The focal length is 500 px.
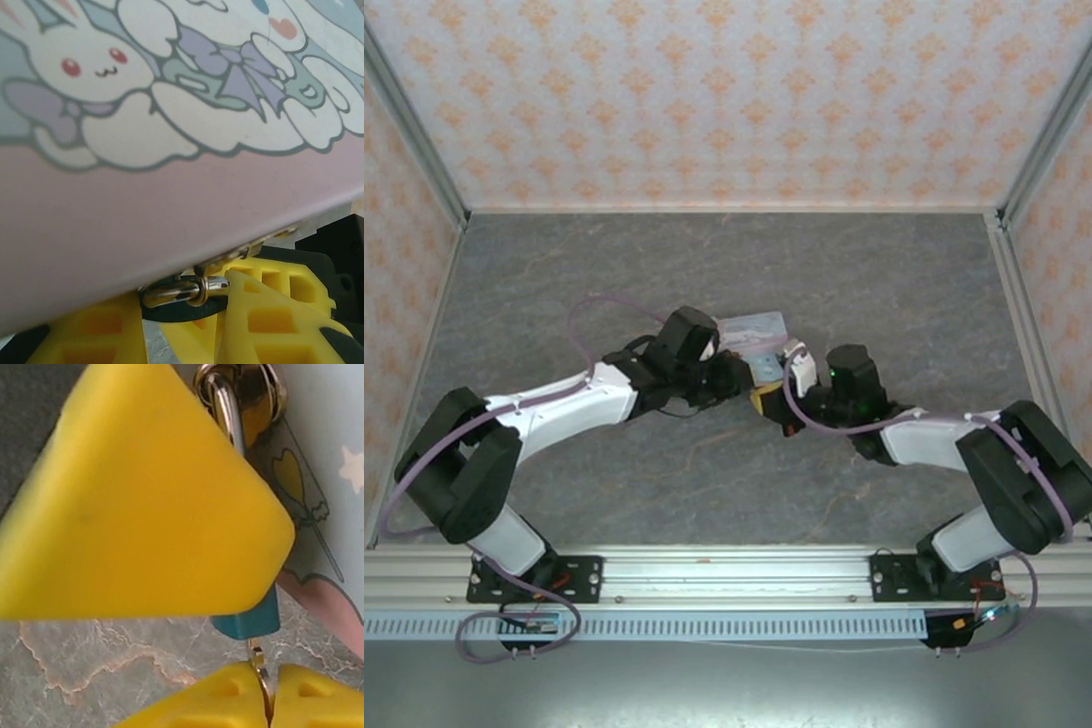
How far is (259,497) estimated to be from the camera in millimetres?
67

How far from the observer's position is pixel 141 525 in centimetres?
5.9

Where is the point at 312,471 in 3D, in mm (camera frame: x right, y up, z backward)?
(21, 12, -77)

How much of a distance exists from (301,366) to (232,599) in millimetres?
36

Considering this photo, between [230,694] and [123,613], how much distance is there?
2.9cm

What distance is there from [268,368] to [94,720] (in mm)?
185

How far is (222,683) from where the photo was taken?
85mm

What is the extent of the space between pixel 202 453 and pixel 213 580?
0.061 feet

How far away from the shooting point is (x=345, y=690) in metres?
0.078

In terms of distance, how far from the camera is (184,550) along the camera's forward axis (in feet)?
0.209

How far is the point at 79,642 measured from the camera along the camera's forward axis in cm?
25.3

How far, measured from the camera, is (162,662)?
217 millimetres

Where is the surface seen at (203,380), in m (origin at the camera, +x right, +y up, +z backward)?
(0.003, 0.027, -0.080)

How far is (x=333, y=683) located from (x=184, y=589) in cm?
3.4

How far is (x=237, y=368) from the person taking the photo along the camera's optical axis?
0.080 m

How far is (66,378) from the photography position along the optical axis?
0.174ft

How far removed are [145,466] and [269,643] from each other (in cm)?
14.7

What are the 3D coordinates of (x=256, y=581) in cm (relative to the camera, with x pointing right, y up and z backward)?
(1.1, -0.5, -7.4)
